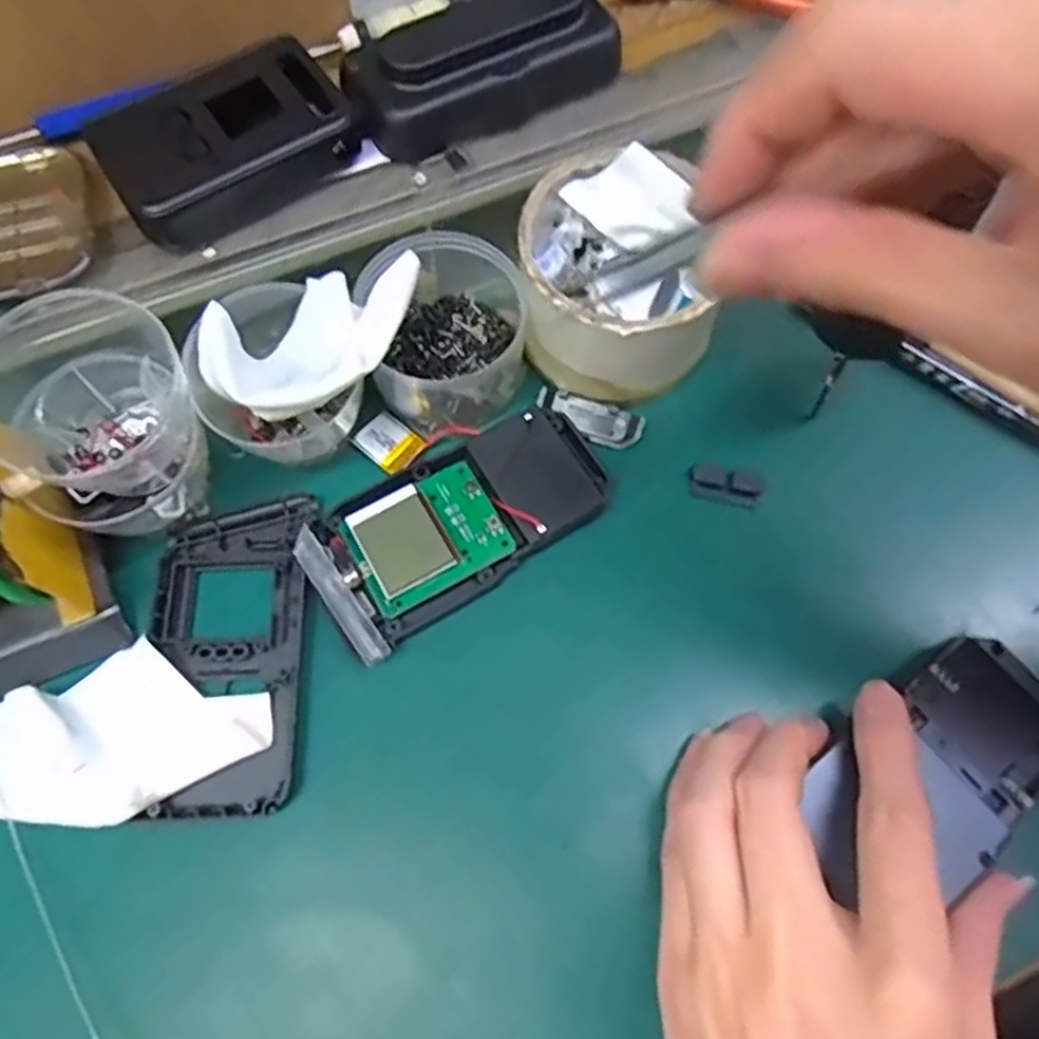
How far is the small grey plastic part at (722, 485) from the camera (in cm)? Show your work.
Opposite edges: (687, 477), (764, 492)
Real span ≈ 3.2 cm
Span in pixels = √((764 − 687)² + (492 − 477)²) = 78 px
Focal length ≈ 790 px
Distance = focal length × real span ÷ span in pixels = 790 × 3.2 ÷ 78 = 32.4 cm
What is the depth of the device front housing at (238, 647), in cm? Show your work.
Opposite edges: (240, 511), (208, 817)
Real span ≈ 11.2 cm
Span in pixels = √((240 − 208)² + (817 − 511)²) = 308 px
Distance = focal length × real span ÷ span in pixels = 790 × 11.2 ÷ 308 = 28.7 cm
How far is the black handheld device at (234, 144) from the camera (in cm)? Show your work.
Opposite edges: (120, 198), (340, 89)
Real span ≈ 9.1 cm
Span in pixels = √((340 − 120)² + (198 − 89)²) = 246 px
Distance = focal length × real span ÷ span in pixels = 790 × 9.1 ÷ 246 = 29.2 cm
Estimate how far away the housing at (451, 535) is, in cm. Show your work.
Opposite edges: (327, 610), (583, 439)
Real span ≈ 11.8 cm
Span in pixels = √((583 − 327)² + (610 − 439)²) = 308 px
Distance = focal length × real span ÷ span in pixels = 790 × 11.8 ÷ 308 = 30.3 cm
